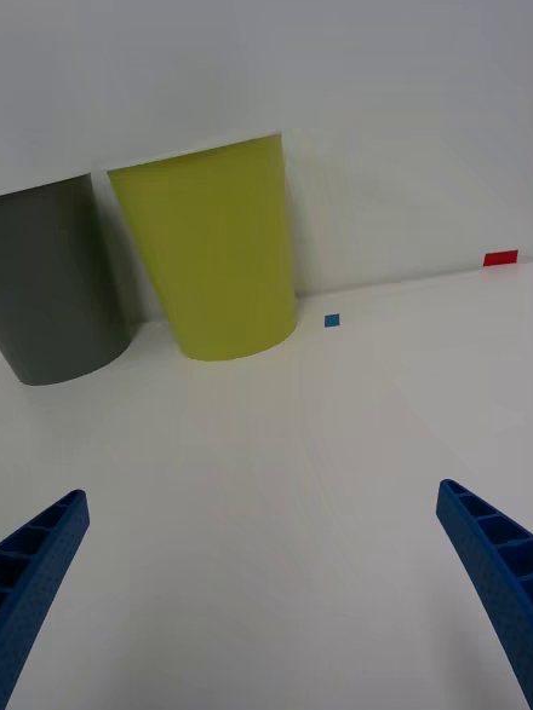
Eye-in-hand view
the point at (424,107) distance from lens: 56.9 cm
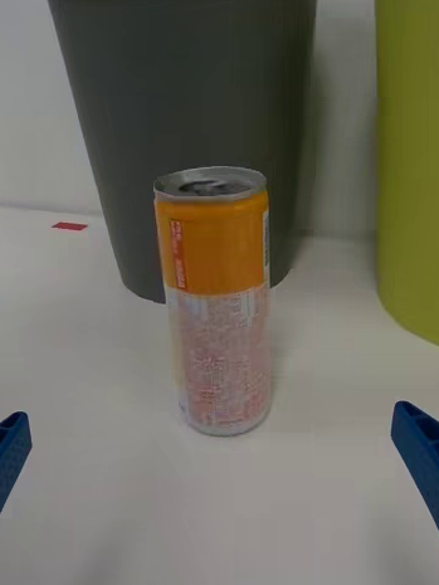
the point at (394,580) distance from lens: 19.4 cm
